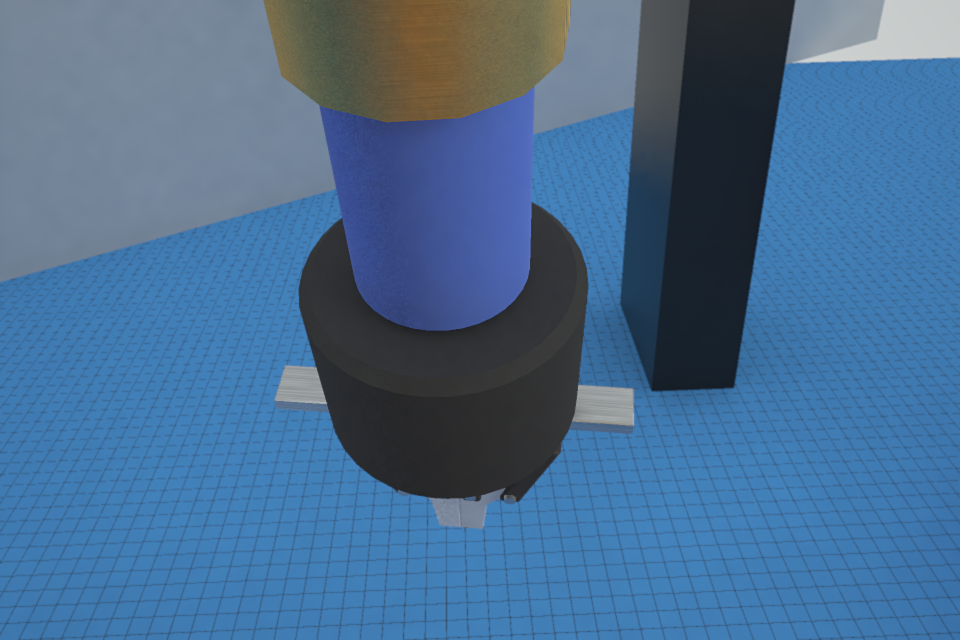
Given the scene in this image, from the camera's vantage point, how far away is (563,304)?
235mm

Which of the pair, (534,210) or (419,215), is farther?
(534,210)

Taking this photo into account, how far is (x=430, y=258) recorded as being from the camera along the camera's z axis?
0.21 m

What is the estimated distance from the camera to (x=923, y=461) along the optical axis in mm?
1657

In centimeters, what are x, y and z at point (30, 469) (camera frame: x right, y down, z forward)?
(-89.0, 29.6, 169.8)

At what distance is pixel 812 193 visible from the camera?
2792 millimetres

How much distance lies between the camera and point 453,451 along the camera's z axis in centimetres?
24.1

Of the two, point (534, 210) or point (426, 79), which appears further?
point (534, 210)

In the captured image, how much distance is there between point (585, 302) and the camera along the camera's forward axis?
24.0 cm

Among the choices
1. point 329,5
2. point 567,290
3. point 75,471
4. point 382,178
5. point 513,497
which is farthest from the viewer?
point 75,471

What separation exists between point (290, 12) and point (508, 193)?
0.07 metres

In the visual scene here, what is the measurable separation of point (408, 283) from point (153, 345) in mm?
2027

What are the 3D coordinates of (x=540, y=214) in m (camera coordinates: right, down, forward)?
(0.018, -0.032, 0.258)

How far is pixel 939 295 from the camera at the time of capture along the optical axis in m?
2.21

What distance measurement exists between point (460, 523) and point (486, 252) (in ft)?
0.56

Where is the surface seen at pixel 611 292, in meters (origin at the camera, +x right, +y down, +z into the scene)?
(0.346, -0.072, 2.258)

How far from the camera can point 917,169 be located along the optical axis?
9.680ft

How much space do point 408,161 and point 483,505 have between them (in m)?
0.18

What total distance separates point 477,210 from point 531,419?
0.236 ft

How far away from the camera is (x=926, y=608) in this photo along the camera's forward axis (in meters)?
1.36

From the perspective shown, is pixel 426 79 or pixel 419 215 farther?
pixel 419 215

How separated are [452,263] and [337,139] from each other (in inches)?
1.59

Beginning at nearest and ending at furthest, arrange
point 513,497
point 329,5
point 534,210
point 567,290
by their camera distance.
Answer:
point 329,5 < point 567,290 < point 534,210 < point 513,497
